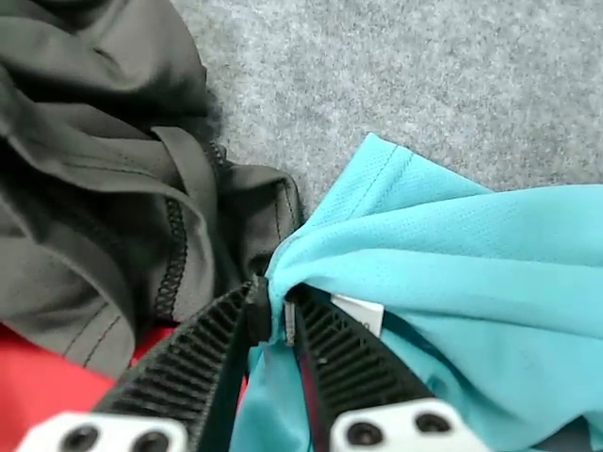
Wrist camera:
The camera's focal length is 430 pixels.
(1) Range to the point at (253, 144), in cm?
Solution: 18
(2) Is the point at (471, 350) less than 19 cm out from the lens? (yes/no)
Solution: yes
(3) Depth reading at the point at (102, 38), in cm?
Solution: 17
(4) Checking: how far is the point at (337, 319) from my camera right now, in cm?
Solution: 11
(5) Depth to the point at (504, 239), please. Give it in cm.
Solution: 14
